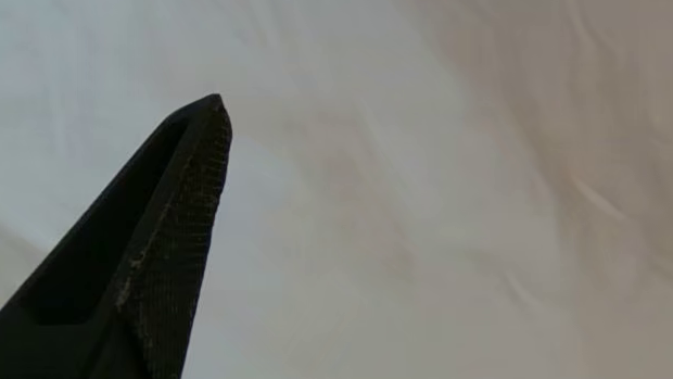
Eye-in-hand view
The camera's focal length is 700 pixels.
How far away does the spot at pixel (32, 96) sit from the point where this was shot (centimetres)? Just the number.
38.4

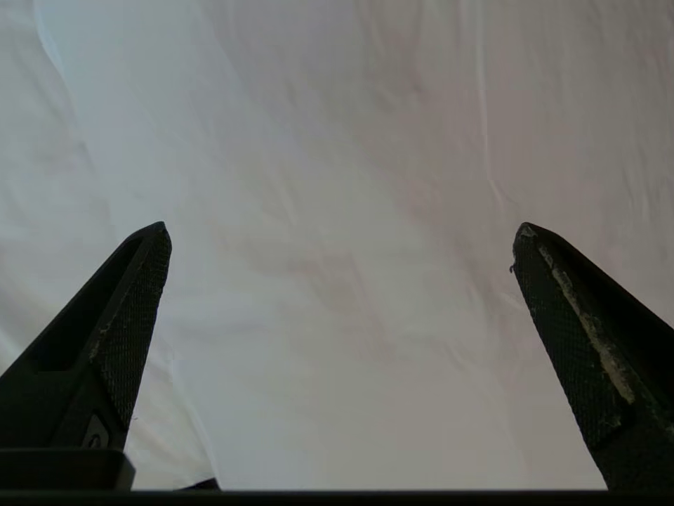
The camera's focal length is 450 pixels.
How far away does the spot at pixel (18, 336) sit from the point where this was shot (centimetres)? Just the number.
34.6

